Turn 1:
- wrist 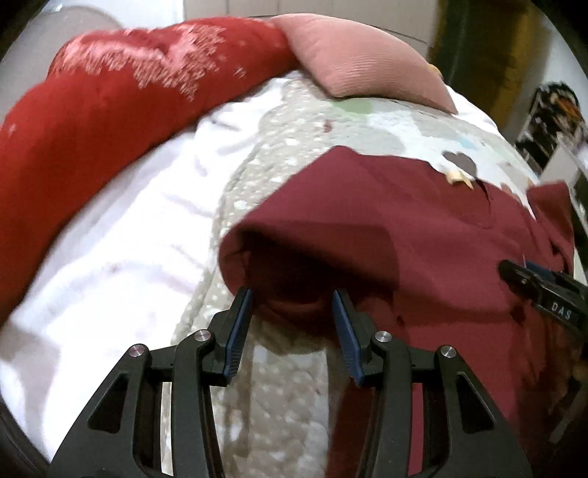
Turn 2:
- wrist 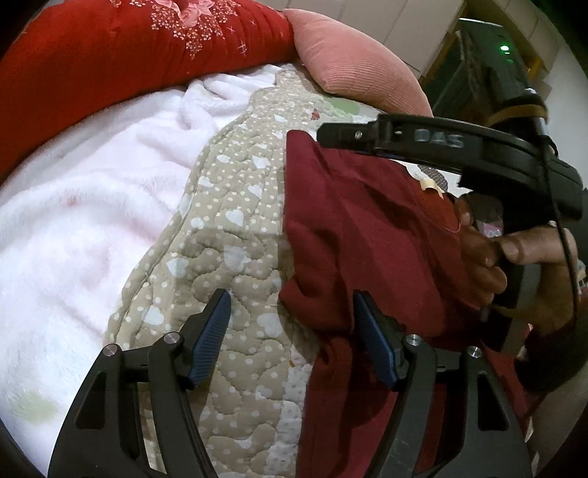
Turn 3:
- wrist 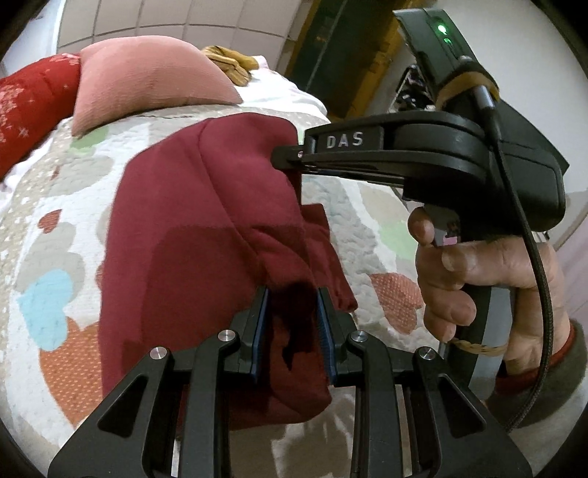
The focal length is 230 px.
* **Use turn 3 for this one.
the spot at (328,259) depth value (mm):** 237
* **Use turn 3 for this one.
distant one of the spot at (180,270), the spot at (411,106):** spot at (411,106)
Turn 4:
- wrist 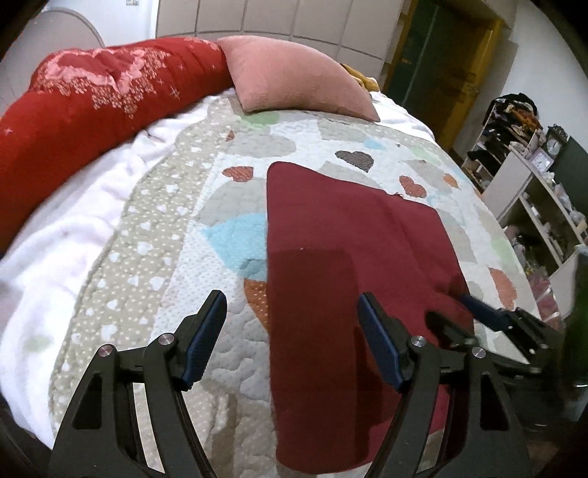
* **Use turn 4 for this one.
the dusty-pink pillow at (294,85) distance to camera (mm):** 411
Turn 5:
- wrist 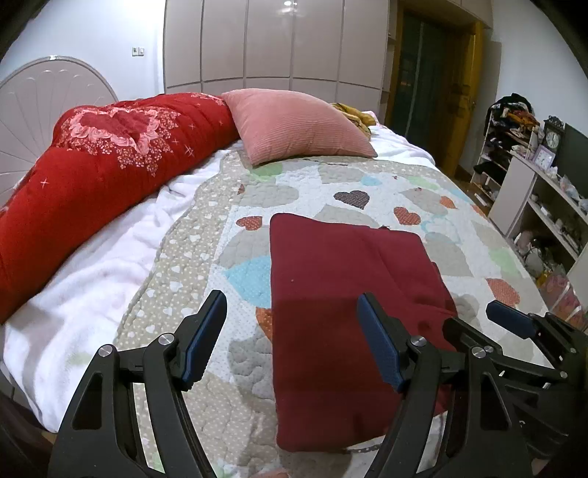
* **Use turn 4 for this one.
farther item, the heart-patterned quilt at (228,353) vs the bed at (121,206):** bed
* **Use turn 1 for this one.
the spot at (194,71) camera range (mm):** 234
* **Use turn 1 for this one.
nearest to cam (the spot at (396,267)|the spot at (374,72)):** spot at (396,267)
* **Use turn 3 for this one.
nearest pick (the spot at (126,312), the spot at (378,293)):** spot at (126,312)
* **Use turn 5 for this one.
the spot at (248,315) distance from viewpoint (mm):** 241
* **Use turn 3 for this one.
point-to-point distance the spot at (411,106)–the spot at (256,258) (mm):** 2229
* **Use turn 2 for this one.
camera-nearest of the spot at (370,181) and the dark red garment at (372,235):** dark red garment at (372,235)
